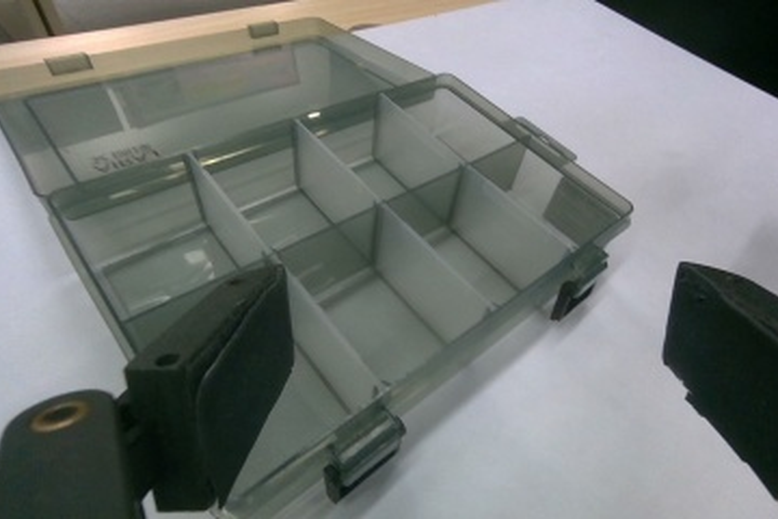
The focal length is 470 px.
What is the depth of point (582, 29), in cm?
43.8
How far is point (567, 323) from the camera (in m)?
0.217
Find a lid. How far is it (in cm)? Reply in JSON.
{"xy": [102, 113], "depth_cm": 24.9}
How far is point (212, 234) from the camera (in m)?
0.213
